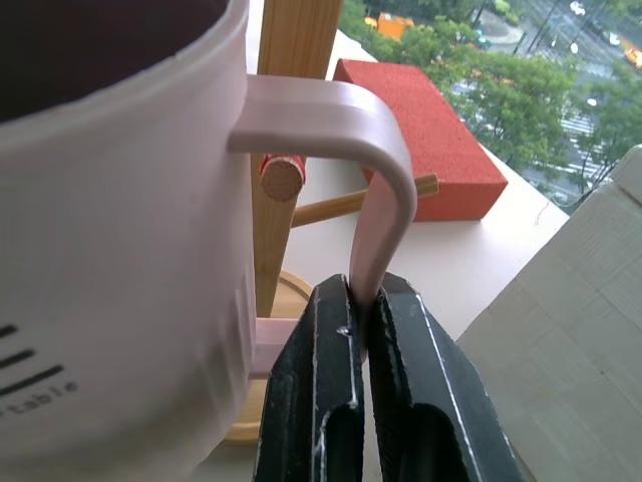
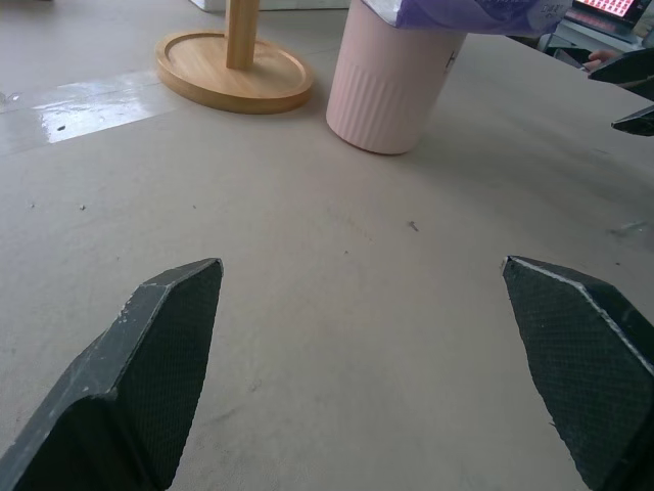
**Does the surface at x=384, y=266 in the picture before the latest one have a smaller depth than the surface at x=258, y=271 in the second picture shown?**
yes

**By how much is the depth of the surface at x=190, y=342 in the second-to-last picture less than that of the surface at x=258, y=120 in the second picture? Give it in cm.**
21.7 centimeters

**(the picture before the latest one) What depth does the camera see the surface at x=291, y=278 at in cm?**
27.0 centimeters

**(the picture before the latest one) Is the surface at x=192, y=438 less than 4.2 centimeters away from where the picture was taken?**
no

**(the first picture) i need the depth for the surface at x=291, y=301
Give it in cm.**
26.2 centimeters

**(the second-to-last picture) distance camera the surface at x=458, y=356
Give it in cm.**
6.6 centimeters

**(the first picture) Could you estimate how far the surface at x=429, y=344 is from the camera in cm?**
6.7 centimeters

